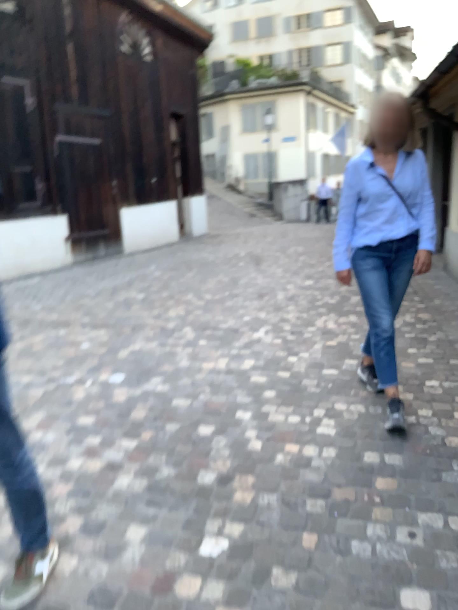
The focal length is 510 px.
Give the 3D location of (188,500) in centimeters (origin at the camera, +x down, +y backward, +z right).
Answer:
(84, -214, -16)

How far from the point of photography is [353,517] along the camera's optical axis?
198 cm

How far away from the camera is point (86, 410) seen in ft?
9.96

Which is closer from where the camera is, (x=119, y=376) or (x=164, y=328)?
(x=119, y=376)

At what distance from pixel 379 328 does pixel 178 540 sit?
1.49 m

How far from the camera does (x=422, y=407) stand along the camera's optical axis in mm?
2793

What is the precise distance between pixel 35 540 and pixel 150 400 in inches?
54.4

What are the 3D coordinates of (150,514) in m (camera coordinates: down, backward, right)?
(0.87, -2.06, -0.31)

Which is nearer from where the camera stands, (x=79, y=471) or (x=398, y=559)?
(x=398, y=559)

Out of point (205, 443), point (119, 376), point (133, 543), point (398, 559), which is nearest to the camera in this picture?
point (398, 559)

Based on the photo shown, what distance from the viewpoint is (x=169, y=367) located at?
366 centimetres

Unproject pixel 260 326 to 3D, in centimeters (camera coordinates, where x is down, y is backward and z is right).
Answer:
(25, -448, 28)

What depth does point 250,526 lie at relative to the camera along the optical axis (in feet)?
6.43

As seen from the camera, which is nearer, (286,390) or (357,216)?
(357,216)

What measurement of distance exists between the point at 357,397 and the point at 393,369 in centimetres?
27

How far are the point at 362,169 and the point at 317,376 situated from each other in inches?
53.0

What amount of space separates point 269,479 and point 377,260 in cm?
126

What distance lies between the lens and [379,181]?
2.67 metres

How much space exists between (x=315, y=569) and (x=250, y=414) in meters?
1.17

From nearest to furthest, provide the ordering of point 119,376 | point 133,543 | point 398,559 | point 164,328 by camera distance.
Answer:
1. point 398,559
2. point 133,543
3. point 119,376
4. point 164,328

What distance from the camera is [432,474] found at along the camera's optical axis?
2203mm

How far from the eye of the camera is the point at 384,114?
100 inches

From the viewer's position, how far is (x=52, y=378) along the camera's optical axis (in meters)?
3.53
